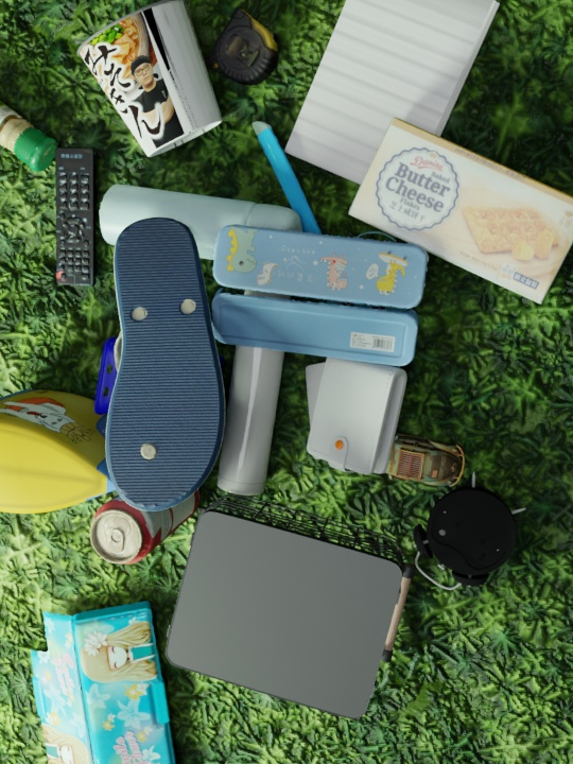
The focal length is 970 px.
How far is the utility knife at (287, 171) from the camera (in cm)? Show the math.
Edge pixels: (259, 121), (314, 233)
Actual span parallel to the image plane ≈ 13.0 cm
Apparent span = √((314 − 259)² + (233 − 121)²) = 125 px
Distance from the camera = focal length × actual span ÷ apparent span = 970 × 13.0 ÷ 125 = 100.9 cm
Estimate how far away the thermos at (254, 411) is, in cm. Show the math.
Edge pixels: (260, 347), (239, 495)
Actual span parallel to the image plane ≈ 15.9 cm
Apparent span = √((260 − 239)² + (495 − 347)²) = 149 px
Distance from the camera = focal length × actual span ÷ apparent span = 970 × 15.9 ÷ 149 = 103.5 cm
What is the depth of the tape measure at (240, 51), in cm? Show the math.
Edge pixels: (263, 25), (230, 79)
Actual span parallel to the image plane ≈ 6.5 cm
Apparent span = √((263 − 230)² + (79 − 25)²) = 63 px
Distance from the camera = focal length × actual span ÷ apparent span = 970 × 6.5 ÷ 63 = 100.1 cm
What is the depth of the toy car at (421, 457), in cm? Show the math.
Edge pixels: (389, 455), (464, 469)
Actual span parallel to the image plane ≈ 7.9 cm
Apparent span = √((464 − 389)² + (469 − 455)²) = 76 px
Distance from the camera = focal length × actual span ÷ apparent span = 970 × 7.9 ÷ 76 = 100.8 cm
